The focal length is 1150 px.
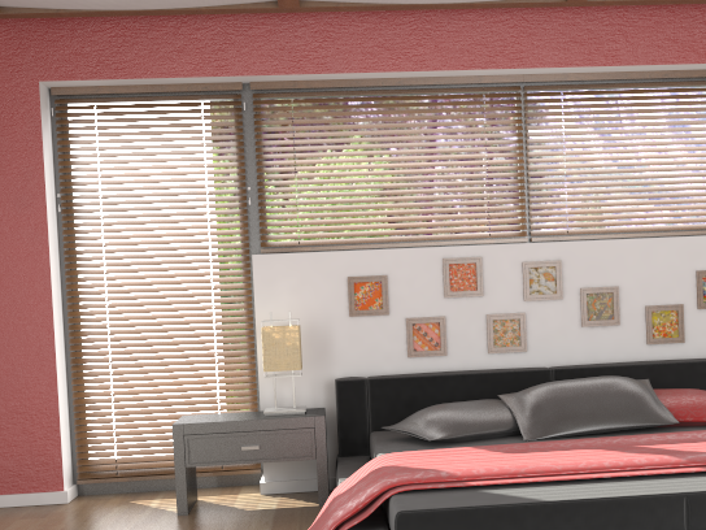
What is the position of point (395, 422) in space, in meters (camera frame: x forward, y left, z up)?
(5.61, -0.21, -0.77)

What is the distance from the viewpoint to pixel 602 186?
6.12m

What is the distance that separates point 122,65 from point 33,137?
1.85ft

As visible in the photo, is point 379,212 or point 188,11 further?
point 379,212

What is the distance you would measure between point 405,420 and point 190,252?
1594 millimetres

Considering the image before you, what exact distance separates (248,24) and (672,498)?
3446mm

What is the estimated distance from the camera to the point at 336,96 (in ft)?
20.3

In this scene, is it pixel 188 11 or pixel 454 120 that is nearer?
pixel 188 11

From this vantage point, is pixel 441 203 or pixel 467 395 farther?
pixel 441 203

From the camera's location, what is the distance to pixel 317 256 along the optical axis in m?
5.81

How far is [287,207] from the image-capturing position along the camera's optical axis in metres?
6.15

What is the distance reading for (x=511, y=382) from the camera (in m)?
5.63

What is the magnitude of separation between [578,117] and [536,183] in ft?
1.39

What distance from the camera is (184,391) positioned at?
19.8ft

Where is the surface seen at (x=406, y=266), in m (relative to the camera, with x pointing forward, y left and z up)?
(5.82, -0.27, -0.01)

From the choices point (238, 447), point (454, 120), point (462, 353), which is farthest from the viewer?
point (454, 120)

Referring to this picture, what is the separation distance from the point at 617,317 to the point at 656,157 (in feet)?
3.09

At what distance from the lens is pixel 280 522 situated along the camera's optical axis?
16.4 feet

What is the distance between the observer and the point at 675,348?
19.2 ft

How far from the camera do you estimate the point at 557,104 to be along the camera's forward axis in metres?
6.20

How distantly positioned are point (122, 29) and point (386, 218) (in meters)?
1.61

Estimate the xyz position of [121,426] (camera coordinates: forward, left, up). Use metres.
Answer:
(6.04, 1.20, -0.84)

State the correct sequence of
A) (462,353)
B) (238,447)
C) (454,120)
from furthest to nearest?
(454,120)
(462,353)
(238,447)
